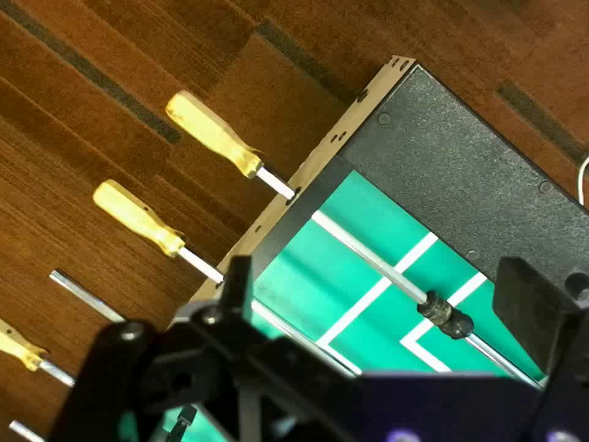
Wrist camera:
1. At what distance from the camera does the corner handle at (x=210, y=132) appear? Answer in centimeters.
Approximately 49.9 centimeters.
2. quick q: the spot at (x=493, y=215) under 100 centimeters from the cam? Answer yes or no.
Yes.
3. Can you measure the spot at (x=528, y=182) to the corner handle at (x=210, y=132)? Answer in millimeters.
Approximately 342 millimeters.
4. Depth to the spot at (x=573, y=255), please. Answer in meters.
Approximately 0.492 meters.
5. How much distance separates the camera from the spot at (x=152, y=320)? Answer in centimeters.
Approximately 155.0 centimeters.
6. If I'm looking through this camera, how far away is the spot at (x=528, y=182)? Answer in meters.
Approximately 0.469 meters.
